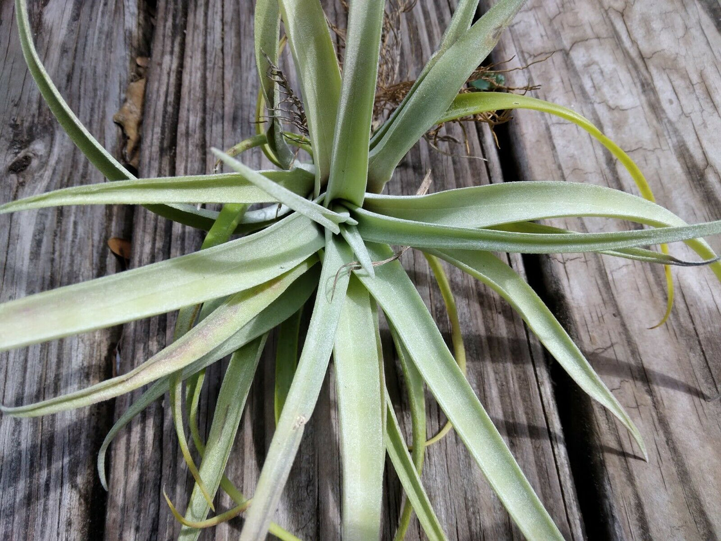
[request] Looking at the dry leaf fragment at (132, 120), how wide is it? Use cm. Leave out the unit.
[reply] 1.3
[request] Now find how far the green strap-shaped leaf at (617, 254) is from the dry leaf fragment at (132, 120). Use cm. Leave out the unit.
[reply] 20.7
